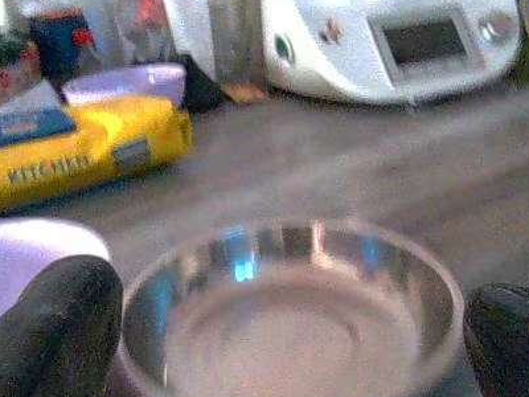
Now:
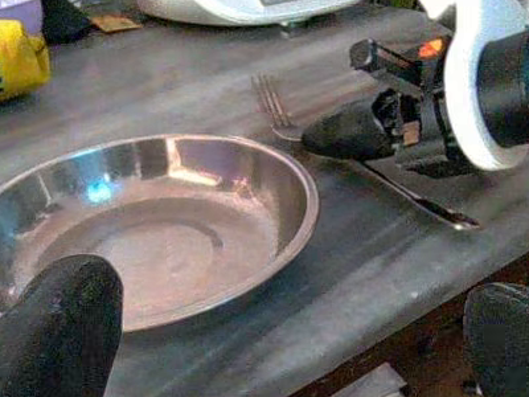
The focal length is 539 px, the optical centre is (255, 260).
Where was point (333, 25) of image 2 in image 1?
[461, 104]
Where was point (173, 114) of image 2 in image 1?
[305, 193]
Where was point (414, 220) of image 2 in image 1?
out of view
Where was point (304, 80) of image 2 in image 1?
[435, 163]
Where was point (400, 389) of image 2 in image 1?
out of view
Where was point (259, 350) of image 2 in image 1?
out of view
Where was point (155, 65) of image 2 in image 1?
[285, 139]
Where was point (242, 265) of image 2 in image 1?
[381, 362]
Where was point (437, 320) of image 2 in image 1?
out of view
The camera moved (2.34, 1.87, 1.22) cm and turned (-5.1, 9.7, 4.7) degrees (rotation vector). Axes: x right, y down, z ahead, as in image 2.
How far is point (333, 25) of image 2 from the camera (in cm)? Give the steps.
In image 1: (461, 104)
Lens distortion: small
Corrected for the turn = (461, 104) rotated by (5.1, -9.7, -4.7) degrees = (352, 47)
Parallax in y = 47 − 25 = 22 px
Pixels from centre = 47 − 260 = -213 px
Depth = (focal length × move down − pixels from centre × move ahead) / parallax = (539 × 1.87 − (-213) × 1.22) / 22 = (1007.93 − (-259.86)) / 22 = 1267.79 / 22 = 57.6 cm
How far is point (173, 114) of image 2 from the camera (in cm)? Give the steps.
In image 1: (305, 193)
Lens distortion: small
Corrected for the turn = (305, 193) rotated by (5.1, -9.7, -4.7) degrees = (206, 143)
Parallax in x = 206 − 173 = 33 px
Pixels from centre = 206 − 255 = -49 px
Depth = (focal length × move right − pixels from centre × move ahead) / parallax = (539 × 2.34 − (-49) × 1.22) / 33 = (1261.26 − (-59.78)) / 33 = 1321.04 / 33 = 40.0 cm
